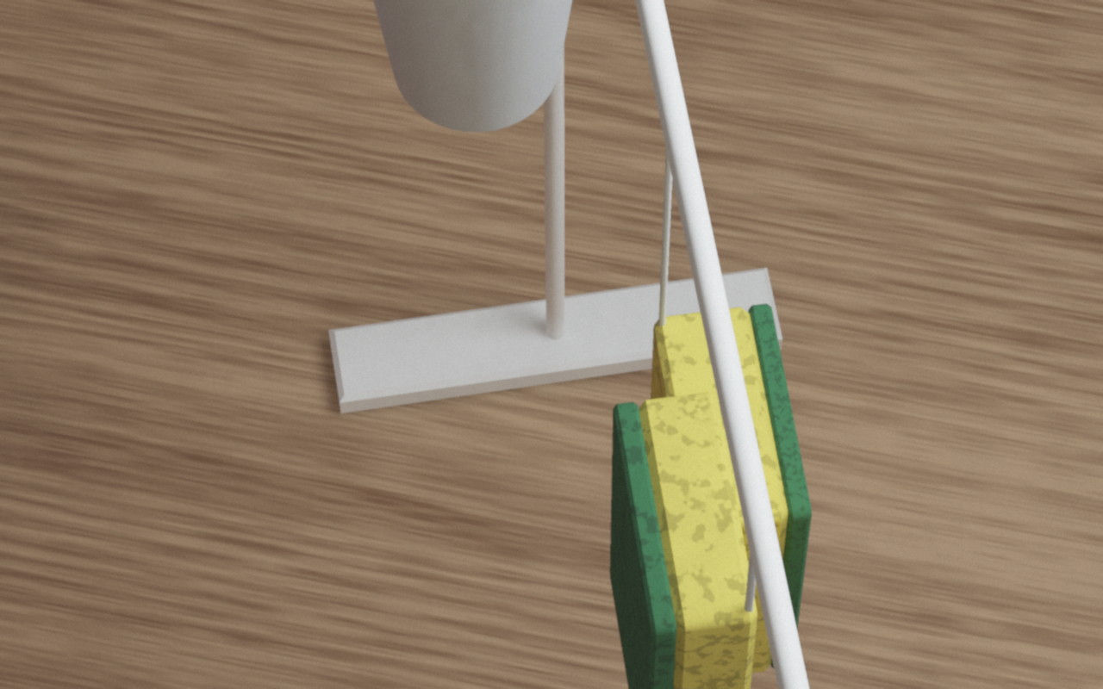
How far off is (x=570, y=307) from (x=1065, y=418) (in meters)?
0.181

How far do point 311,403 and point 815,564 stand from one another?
0.622 feet

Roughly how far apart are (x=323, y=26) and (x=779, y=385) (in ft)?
1.629

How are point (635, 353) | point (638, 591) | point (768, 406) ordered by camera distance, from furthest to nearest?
point (635, 353)
point (768, 406)
point (638, 591)

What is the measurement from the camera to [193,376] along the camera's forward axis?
137.1 centimetres

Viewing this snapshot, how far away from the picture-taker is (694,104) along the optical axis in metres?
1.427

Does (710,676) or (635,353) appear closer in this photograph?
(710,676)

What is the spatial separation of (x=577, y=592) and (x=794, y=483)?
0.363m

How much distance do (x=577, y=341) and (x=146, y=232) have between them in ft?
0.548

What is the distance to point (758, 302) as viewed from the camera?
1.371 metres

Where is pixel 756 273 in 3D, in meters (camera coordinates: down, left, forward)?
(-0.026, -0.074, 1.377)

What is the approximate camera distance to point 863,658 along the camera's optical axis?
131.7cm

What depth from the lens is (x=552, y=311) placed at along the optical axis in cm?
134.6

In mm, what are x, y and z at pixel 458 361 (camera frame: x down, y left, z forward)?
(6, 33, 1360)

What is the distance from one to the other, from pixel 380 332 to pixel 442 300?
3.2cm

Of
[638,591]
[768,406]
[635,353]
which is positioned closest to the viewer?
[638,591]

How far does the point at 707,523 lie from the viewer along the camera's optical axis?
35.65 inches

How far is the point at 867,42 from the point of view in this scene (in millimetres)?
1440

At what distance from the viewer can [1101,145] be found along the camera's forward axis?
1417mm

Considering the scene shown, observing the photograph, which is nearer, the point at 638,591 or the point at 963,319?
the point at 638,591

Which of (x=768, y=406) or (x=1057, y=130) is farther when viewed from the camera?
(x=1057, y=130)

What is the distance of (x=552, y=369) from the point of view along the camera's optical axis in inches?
53.54

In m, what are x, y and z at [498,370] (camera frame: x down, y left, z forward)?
(0.009, 0.019, 1.358)
